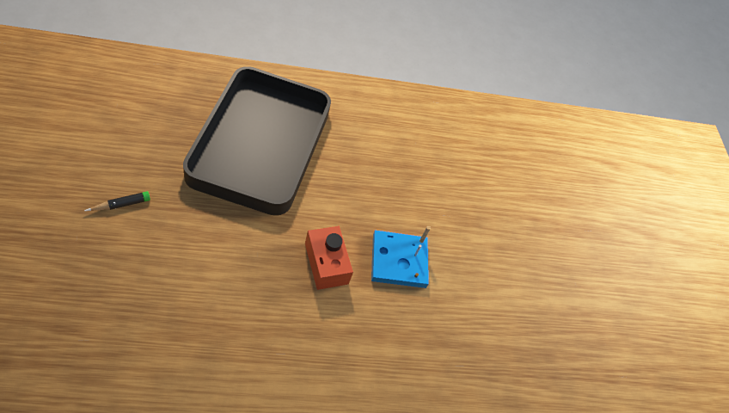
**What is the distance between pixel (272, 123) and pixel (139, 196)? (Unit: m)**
0.308

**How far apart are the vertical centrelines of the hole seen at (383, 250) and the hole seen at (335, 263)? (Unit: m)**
0.105

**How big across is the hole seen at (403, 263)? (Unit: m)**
0.023

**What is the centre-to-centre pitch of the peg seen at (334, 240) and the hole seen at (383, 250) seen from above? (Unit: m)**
0.098

